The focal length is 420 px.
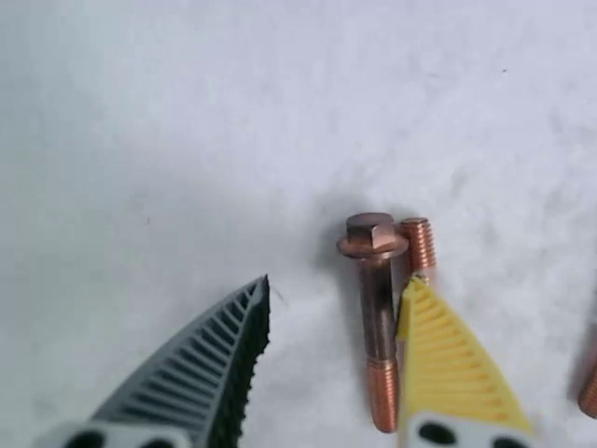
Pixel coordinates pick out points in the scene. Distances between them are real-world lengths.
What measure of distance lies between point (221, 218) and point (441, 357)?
0.254ft

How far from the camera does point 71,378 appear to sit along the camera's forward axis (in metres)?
0.145

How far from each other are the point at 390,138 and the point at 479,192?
34mm

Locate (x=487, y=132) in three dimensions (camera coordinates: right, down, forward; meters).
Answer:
(0.059, -0.029, 0.134)

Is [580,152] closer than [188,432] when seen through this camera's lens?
No

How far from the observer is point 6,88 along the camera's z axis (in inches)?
5.15

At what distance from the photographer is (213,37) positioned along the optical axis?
0.129 metres

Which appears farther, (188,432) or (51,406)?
(51,406)

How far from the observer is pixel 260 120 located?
13.3 cm

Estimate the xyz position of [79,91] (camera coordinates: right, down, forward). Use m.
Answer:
(-0.068, -0.041, 0.131)

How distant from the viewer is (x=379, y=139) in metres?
0.134

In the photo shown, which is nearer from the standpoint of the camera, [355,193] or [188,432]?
[188,432]

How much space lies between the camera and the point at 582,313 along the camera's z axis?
14.4 centimetres

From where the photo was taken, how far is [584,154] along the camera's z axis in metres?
0.135

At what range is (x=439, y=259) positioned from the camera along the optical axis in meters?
0.140

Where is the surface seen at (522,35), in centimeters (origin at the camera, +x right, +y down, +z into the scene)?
(6.9, -5.8, 13.0)

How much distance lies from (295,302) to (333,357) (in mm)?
23

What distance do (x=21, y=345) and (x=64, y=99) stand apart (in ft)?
0.273

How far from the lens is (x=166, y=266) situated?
0.139 metres

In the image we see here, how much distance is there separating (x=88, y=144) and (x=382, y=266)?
0.328 ft

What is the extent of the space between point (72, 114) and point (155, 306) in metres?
0.066
